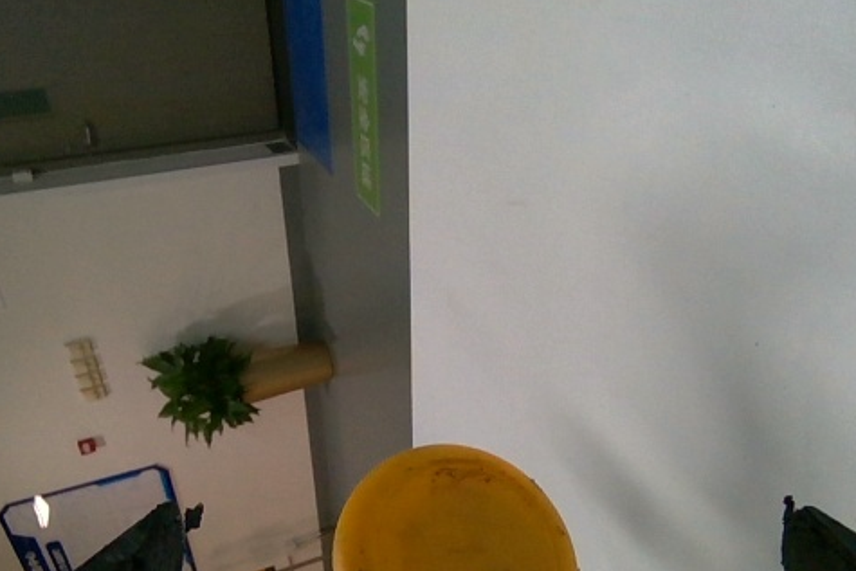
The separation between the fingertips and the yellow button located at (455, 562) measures 6 millimeters.
